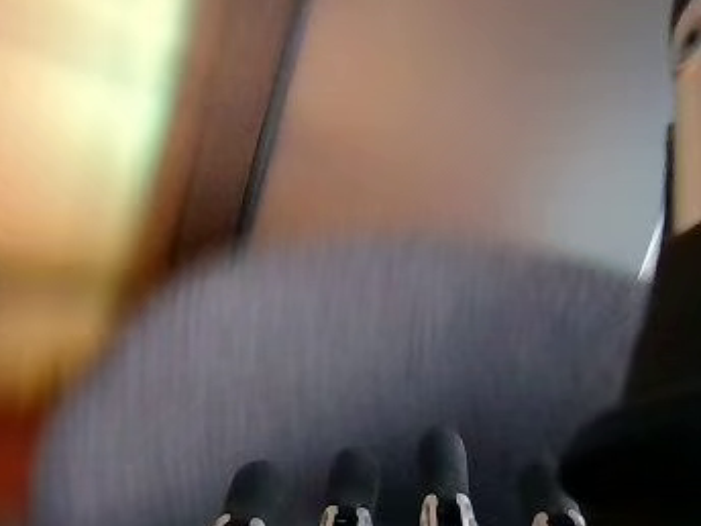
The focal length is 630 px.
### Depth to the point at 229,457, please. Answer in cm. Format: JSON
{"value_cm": 63.2}

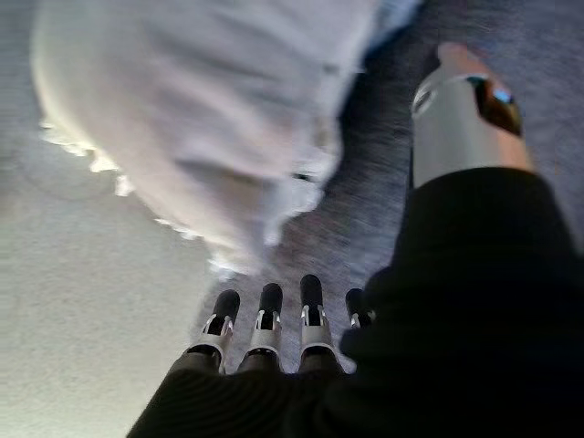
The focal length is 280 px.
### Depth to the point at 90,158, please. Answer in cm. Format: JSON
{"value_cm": 37.2}

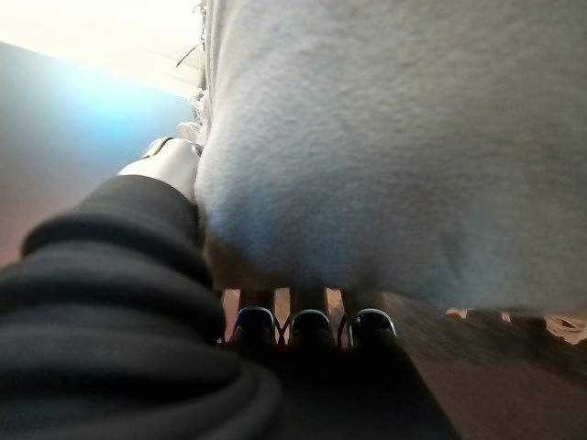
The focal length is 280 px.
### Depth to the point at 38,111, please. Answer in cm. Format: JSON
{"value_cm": 63.4}

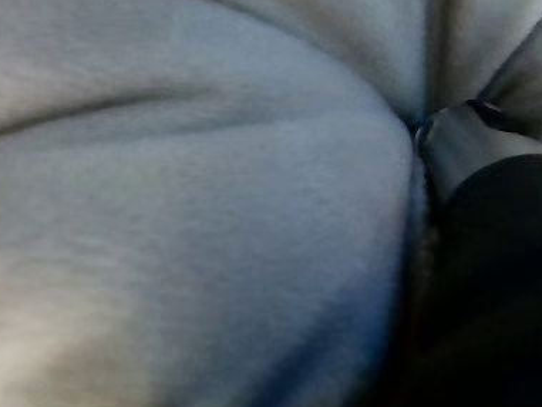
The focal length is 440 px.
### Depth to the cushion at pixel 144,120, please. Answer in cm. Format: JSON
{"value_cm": 6.0}

